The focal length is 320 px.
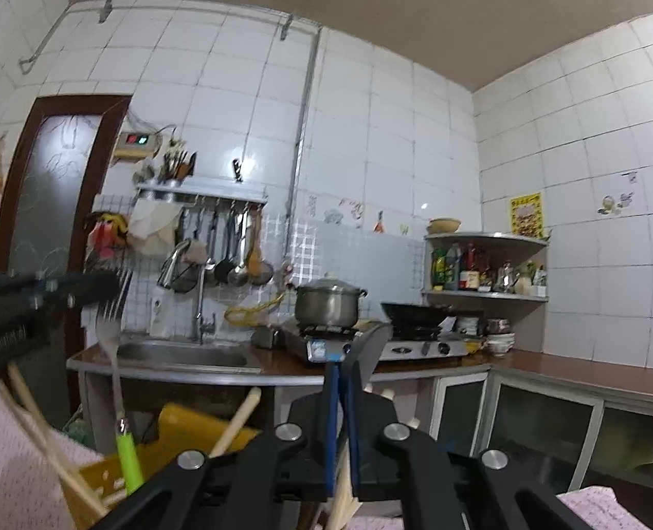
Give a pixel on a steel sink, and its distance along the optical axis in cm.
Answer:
(180, 354), 94.6 cm

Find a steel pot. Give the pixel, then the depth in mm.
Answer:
[329,303], 1117 mm

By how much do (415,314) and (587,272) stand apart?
1.002m

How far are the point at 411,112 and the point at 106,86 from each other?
1827 millimetres

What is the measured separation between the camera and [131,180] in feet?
3.980

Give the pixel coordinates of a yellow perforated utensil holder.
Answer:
(97, 485)

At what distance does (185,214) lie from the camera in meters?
1.261

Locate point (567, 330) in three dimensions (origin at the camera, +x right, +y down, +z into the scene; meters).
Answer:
(1.281, 0.329, 1.301)

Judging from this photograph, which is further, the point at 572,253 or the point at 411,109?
the point at 411,109

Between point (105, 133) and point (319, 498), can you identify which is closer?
point (319, 498)

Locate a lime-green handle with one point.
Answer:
[128, 461]

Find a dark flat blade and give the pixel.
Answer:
(367,357)

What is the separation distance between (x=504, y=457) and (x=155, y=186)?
4.558 feet

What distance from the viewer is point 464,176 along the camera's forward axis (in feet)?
6.512

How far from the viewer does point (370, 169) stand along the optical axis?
66.48 inches

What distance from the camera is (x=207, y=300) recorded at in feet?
4.162

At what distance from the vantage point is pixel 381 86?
5.828ft

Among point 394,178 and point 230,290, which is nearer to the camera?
point 230,290

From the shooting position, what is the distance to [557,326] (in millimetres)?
1367

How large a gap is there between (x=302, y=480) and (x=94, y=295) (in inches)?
5.80

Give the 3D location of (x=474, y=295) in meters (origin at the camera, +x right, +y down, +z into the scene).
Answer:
(0.778, 0.153, 1.537)

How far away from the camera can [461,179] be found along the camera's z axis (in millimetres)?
1970
